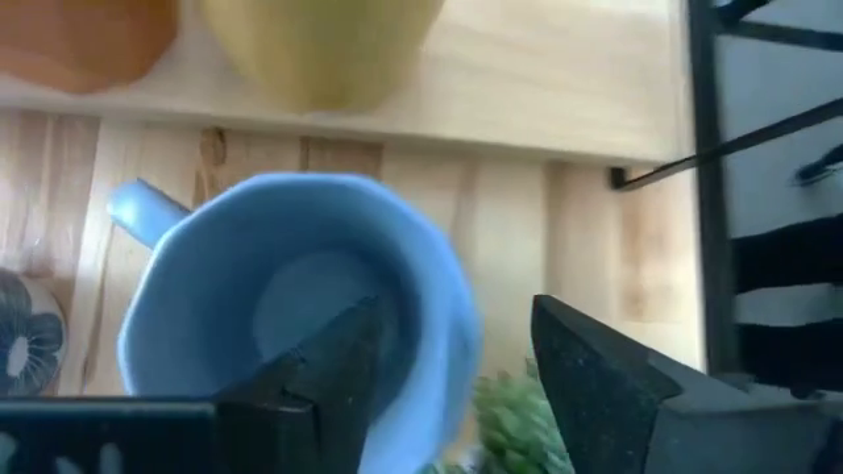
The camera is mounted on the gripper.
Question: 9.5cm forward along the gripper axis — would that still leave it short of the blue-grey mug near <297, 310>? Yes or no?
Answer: no

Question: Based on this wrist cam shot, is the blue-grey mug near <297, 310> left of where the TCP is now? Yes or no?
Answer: yes

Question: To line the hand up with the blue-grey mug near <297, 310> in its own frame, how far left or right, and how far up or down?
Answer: left by 6.8cm and down by 4.0cm

